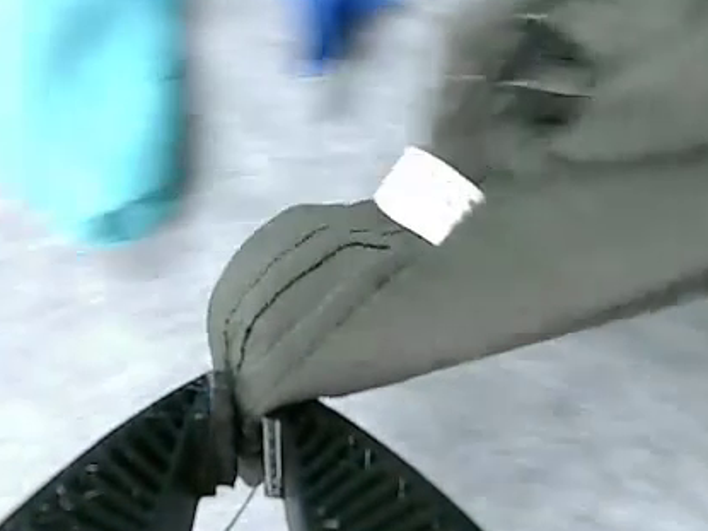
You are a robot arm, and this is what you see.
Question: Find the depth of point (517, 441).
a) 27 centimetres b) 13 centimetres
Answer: a) 27 centimetres

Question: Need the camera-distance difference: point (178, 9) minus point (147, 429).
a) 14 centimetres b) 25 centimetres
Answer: a) 14 centimetres

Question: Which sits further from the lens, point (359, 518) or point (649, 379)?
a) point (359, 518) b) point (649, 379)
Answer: b) point (649, 379)

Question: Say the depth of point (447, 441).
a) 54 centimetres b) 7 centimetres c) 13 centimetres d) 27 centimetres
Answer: d) 27 centimetres

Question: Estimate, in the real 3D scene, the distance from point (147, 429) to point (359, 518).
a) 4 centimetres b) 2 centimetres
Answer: a) 4 centimetres

